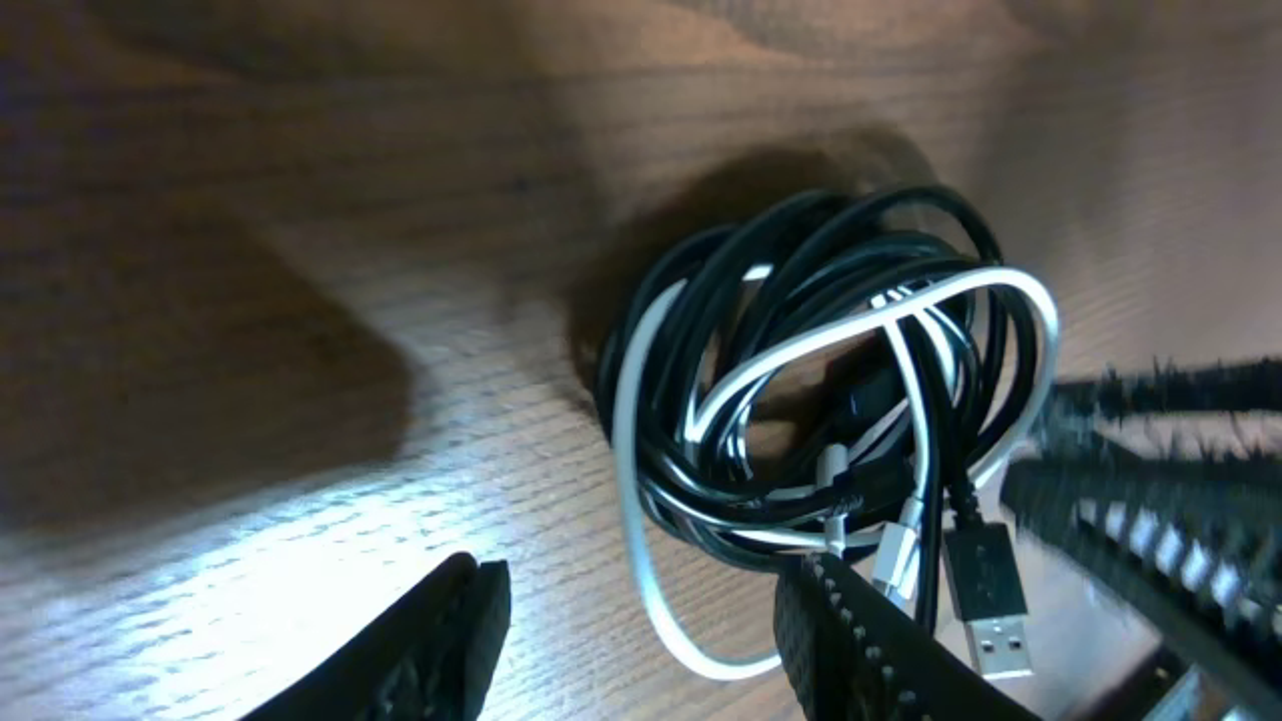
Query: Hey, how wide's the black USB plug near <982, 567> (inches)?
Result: 0.5 inches
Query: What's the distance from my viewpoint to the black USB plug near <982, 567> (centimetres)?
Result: 13.4 centimetres
